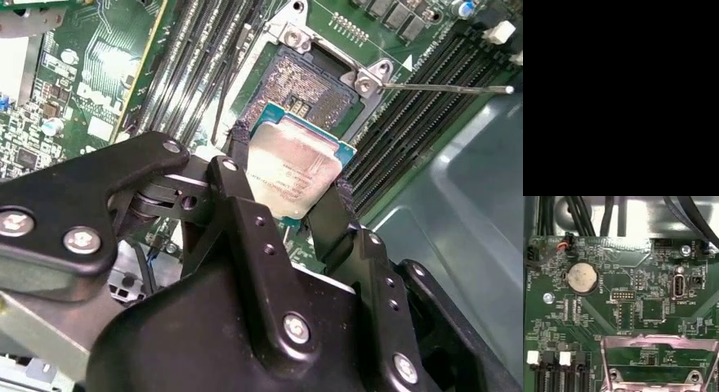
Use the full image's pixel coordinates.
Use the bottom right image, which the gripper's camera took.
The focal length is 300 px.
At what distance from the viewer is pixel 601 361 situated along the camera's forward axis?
205mm

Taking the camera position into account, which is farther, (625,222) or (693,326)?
(625,222)

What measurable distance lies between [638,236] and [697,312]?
2.85 inches

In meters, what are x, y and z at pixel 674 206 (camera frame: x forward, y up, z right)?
(0.160, 0.045, 0.028)

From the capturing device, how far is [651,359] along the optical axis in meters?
0.20

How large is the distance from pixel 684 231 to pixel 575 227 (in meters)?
0.08

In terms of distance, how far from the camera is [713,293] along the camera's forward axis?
0.21m

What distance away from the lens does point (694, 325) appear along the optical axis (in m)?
0.20

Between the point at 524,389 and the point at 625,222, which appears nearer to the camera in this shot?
the point at 524,389

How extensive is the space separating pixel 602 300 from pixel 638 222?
0.07 m

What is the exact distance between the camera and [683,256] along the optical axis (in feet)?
0.69

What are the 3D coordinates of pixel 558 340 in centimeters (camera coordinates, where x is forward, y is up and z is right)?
(20.9, -3.2, -4.3)

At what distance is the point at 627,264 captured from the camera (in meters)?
0.21

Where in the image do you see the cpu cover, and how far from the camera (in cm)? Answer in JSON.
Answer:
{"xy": [657, 351], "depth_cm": 20.3}

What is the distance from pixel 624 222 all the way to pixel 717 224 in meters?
0.07

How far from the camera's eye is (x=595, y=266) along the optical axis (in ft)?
0.70

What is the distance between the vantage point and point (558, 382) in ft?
0.66
